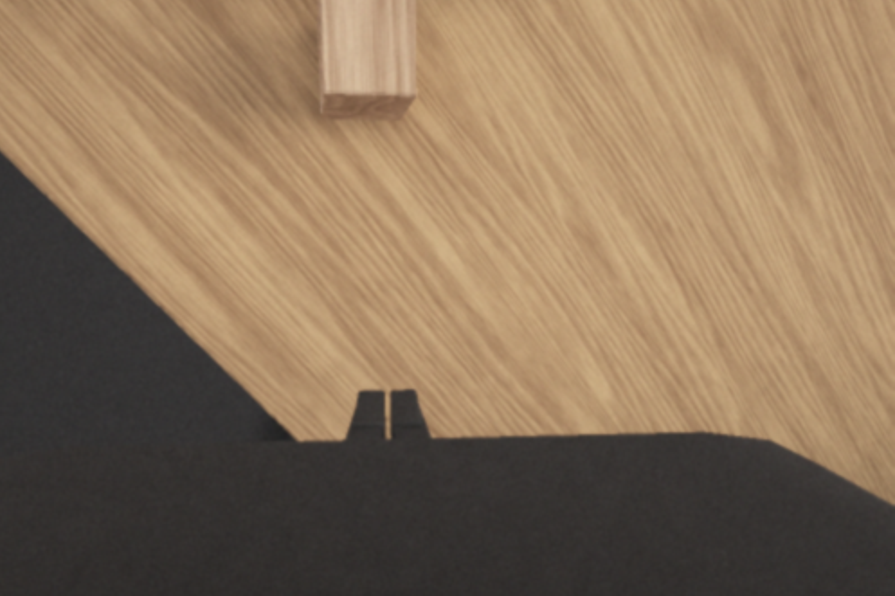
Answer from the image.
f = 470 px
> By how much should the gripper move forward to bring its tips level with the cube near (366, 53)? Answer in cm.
10.9 cm
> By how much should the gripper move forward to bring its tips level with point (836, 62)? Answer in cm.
19.3 cm
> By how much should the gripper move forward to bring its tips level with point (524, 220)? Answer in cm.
15.8 cm
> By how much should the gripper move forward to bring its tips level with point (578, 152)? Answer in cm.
16.5 cm
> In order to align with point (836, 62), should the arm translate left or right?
right
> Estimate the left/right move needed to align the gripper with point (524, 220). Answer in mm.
right 77 mm
